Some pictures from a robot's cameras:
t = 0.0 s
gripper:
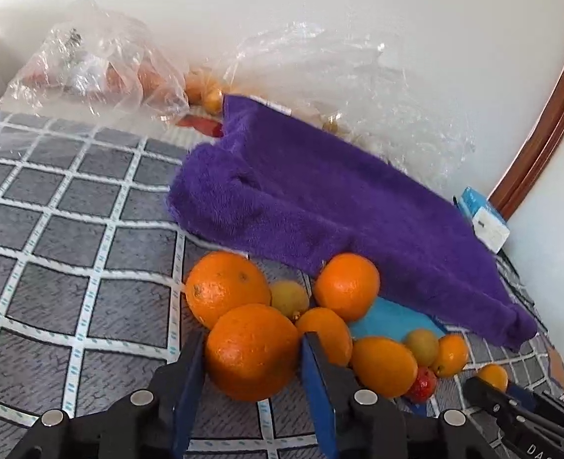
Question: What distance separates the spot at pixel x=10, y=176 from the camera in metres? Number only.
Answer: 0.143

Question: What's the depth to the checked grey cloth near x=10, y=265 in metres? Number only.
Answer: 0.106

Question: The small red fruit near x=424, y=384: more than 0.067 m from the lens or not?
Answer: Yes

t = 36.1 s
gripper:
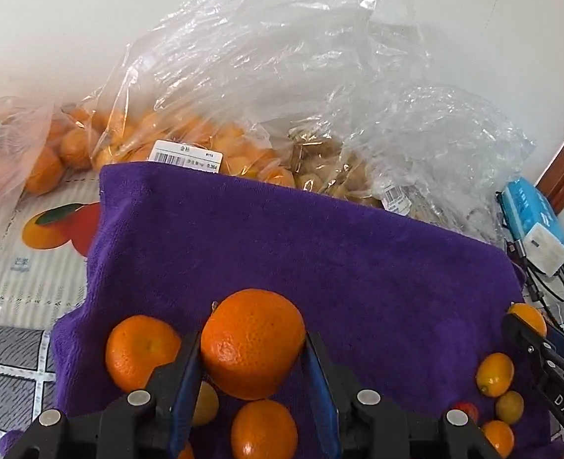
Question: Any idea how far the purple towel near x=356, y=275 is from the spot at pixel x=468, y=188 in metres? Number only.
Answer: 0.218

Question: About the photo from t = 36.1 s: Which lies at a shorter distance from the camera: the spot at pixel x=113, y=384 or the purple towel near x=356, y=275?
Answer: spot at pixel x=113, y=384

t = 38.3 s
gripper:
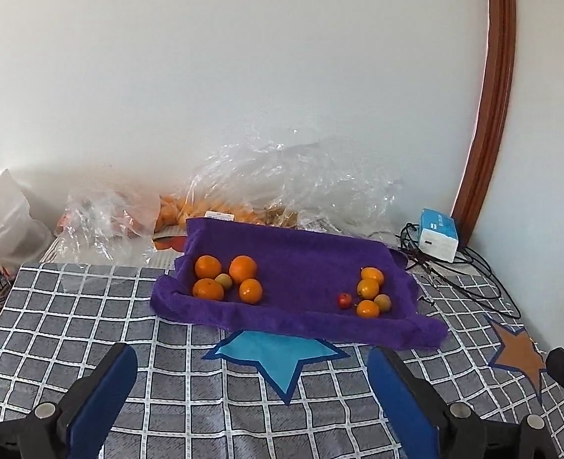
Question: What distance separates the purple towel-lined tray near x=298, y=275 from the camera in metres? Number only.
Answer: 0.480

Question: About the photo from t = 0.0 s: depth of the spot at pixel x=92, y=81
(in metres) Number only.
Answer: 0.220

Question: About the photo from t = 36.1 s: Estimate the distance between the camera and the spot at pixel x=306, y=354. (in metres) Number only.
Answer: 0.104

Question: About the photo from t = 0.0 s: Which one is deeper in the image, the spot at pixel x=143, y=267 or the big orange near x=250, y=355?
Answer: spot at pixel x=143, y=267

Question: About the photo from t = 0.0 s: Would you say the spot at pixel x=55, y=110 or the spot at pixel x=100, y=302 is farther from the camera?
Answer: spot at pixel x=55, y=110

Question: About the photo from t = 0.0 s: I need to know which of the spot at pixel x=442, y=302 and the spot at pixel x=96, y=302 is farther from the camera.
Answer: spot at pixel x=442, y=302

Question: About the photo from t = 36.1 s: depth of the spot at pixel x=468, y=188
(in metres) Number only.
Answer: 0.318

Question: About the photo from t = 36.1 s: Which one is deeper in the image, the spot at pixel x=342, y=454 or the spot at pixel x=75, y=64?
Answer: spot at pixel x=75, y=64

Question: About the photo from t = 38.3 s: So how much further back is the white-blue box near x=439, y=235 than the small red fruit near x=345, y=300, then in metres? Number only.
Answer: 0.173

